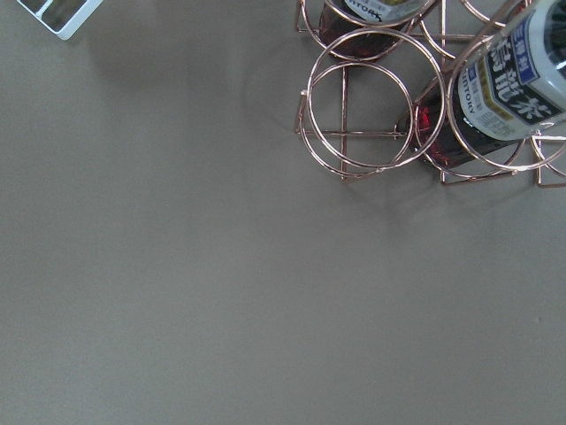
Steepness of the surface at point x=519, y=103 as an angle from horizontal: 85 degrees
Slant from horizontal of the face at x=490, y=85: 87 degrees
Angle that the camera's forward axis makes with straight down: 2 degrees
